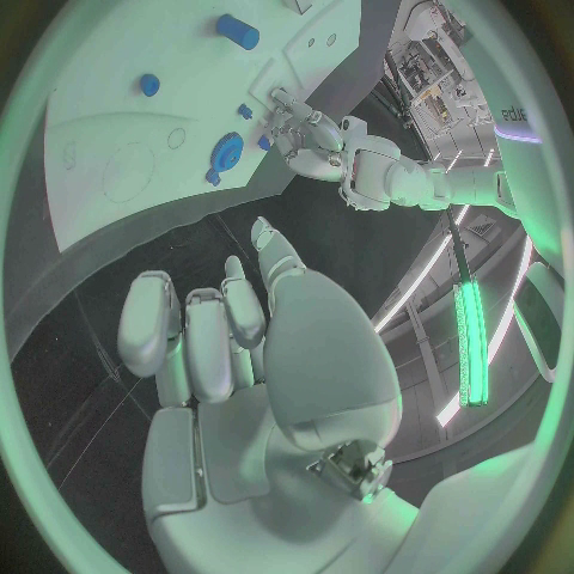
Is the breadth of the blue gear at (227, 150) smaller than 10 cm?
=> yes
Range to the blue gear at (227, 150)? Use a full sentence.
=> The depth at the blue gear at (227, 150) is 21.1 cm.
